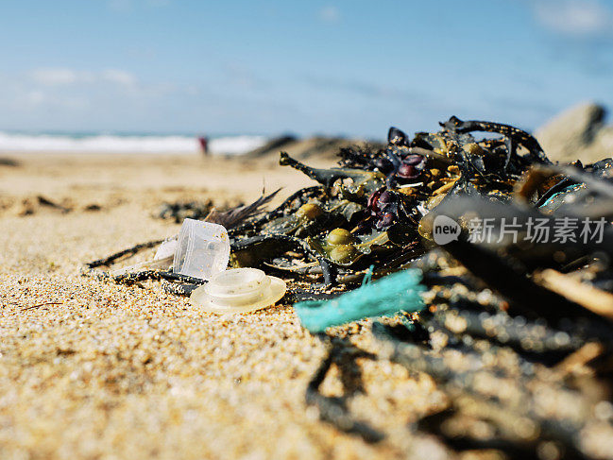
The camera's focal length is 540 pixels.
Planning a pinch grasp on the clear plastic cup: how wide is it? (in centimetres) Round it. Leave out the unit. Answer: 3
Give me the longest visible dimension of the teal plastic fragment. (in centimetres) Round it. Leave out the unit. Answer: 4
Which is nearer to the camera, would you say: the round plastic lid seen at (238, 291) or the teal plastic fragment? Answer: teal plastic fragment
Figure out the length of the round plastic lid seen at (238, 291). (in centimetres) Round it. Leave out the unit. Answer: 4
